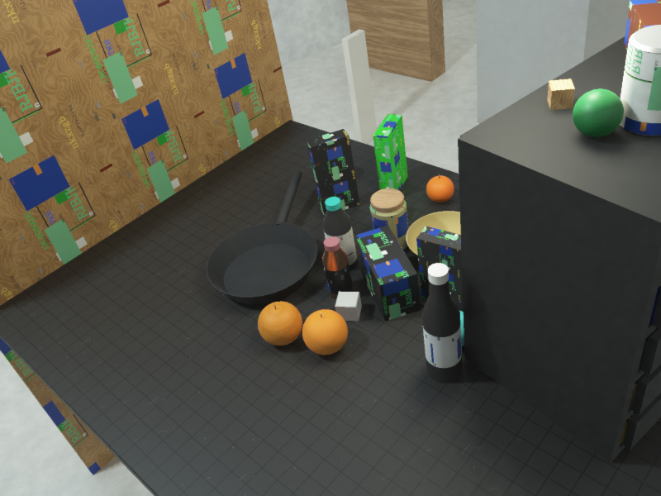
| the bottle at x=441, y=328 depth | 0.97m |
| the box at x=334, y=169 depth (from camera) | 1.40m |
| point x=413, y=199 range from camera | 1.46m |
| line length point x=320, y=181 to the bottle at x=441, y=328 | 0.55m |
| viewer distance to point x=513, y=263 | 0.85m |
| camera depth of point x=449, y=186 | 1.41m |
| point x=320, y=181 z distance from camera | 1.41m |
